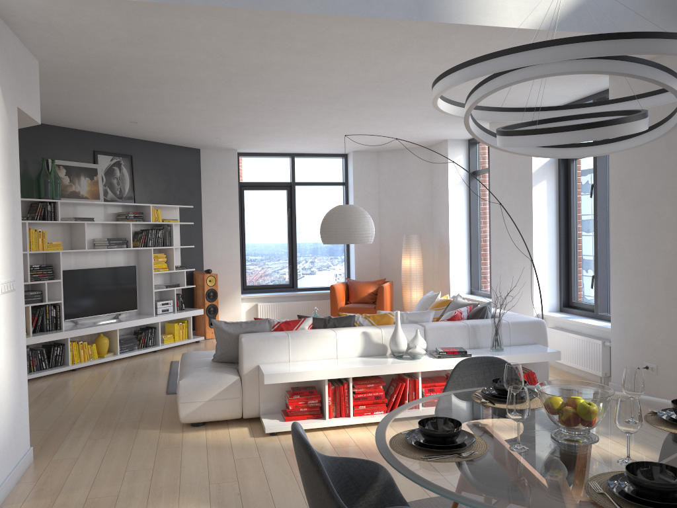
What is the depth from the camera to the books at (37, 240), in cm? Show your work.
Edge pixels: (37, 229), (37, 251)
Physical size across the line of sight ≈ 25.0 cm
Apparent size = 251 − 229 = 22 px
Focal length ≈ 590 px
Depth = focal length × physical size ÷ apparent size = 590 × 25.0 ÷ 22 = 670.5 cm
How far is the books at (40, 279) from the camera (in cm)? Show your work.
Edge pixels: (30, 280), (54, 278)
Physical size across the line of sight ≈ 28.5 cm
Apparent size = √((54 − 30)² + (280 − 278)²) = 24 px
Depth = focal length × physical size ÷ apparent size = 590 × 28.5 ÷ 24 = 700.6 cm
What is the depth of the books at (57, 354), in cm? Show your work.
Edge pixels: (57, 343), (55, 367)
Physical size across the line of sight ≈ 28.0 cm
Apparent size = √((57 − 55)² + (367 − 343)²) = 24 px
Depth = focal length × physical size ÷ apparent size = 590 × 28.0 ÷ 24 = 688.3 cm
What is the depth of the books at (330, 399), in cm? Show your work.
Edge pixels: (329, 381), (330, 418)
Physical size across the line of sight ≈ 30.3 cm
Apparent size = √((330 − 329)² + (418 − 381)²) = 37 px
Depth = focal length × physical size ÷ apparent size = 590 × 30.3 ÷ 37 = 483.2 cm
